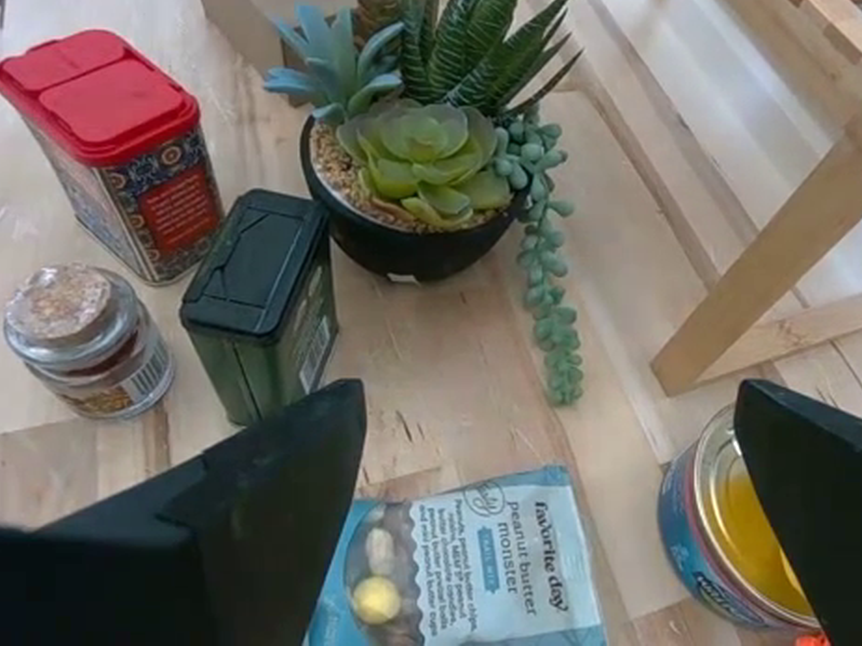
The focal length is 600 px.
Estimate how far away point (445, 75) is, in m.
0.253
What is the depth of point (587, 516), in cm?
25.6
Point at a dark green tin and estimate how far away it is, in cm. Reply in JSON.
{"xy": [255, 304], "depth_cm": 18.7}
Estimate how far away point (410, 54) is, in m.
0.250
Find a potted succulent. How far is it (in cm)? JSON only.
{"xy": [431, 153], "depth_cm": 24.2}
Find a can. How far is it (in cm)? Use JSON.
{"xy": [112, 116], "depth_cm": 21.6}
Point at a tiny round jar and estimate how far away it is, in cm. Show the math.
Location: (82, 332)
Endpoints: (29, 277), (156, 403)
Size in the image = sqrt((156 - 29)^2 + (403 - 277)^2) = 179 px
Actual size: about 6.5 cm
Depth = focal length * actual size / size in the image = 600 * 6.5 / 179 = 21.8 cm
